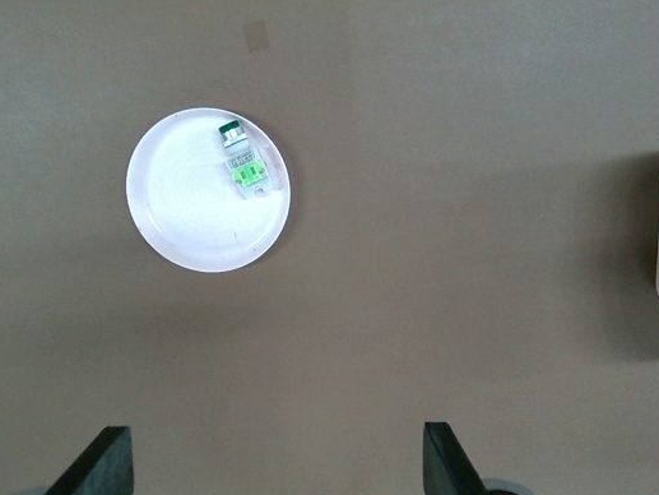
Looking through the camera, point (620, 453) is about 65.6 centimetres away.
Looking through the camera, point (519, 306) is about 60.8 centimetres away.
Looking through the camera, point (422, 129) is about 55.6 centimetres away.
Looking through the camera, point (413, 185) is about 57.1 centimetres away.
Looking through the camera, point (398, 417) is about 64.2 centimetres away.
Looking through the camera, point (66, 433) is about 64.4 centimetres away.
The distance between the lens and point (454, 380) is 63.0 centimetres.
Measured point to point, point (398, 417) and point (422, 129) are 36.3 centimetres apart.
